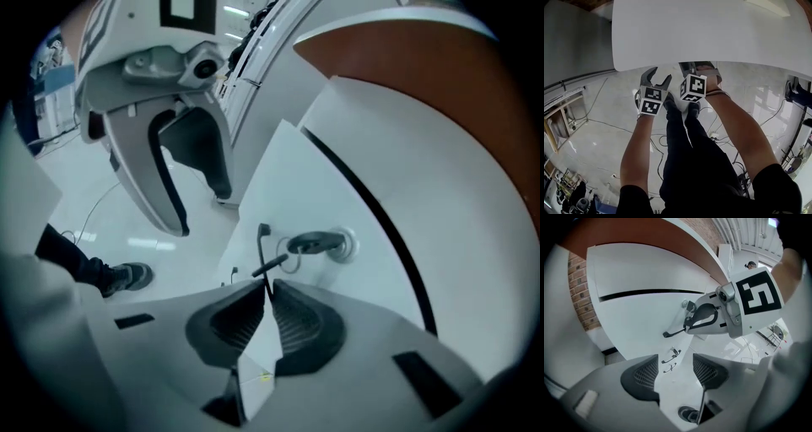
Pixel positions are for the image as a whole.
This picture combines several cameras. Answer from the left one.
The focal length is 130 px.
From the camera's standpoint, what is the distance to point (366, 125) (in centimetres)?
7.3

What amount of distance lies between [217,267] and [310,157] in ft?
2.144

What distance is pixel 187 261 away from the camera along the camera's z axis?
536 millimetres

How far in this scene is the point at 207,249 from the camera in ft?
2.036

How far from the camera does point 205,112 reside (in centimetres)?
8.8

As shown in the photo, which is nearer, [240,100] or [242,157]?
[240,100]

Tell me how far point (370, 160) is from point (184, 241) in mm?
749

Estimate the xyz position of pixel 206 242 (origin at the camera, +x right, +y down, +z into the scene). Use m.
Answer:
(-0.351, 0.145, 0.638)

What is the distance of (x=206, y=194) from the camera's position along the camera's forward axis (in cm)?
82.0

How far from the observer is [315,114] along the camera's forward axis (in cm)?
12.4

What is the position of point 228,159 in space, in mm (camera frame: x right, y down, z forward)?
(-47, -63, 130)

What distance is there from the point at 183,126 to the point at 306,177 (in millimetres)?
128

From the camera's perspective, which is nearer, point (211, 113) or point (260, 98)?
point (211, 113)

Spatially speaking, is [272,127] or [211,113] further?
[272,127]

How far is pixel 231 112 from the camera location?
0.428m

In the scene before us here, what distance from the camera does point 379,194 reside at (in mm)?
67

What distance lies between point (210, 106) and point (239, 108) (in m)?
0.453
